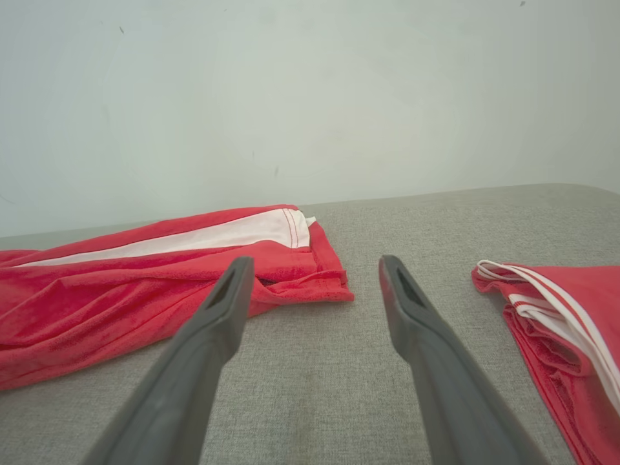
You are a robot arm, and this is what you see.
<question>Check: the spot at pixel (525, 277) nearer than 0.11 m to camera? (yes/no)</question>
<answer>no</answer>
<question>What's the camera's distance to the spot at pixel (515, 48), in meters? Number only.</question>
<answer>0.398</answer>
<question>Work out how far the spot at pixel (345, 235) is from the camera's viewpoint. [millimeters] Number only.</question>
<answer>304</answer>
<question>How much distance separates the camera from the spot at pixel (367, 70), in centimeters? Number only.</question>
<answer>43.6</answer>
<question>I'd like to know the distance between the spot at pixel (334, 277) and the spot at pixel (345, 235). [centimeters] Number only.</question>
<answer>8.4</answer>
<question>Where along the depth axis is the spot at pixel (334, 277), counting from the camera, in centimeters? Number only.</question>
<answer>22.7</answer>
